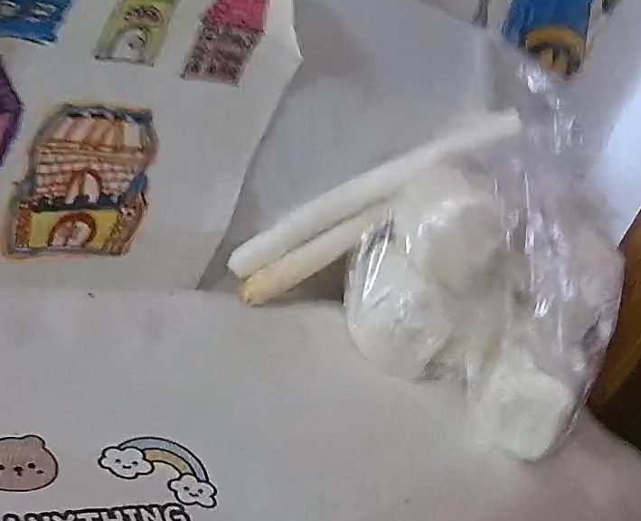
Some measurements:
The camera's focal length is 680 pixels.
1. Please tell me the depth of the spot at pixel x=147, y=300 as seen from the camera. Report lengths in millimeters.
407 mm
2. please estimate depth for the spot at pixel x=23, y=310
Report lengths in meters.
0.350 m
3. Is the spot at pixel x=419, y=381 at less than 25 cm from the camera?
No
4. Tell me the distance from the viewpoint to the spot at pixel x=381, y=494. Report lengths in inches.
14.0 in
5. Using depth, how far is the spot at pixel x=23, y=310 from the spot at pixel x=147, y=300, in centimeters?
8.1 cm
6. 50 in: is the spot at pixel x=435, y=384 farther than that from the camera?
No
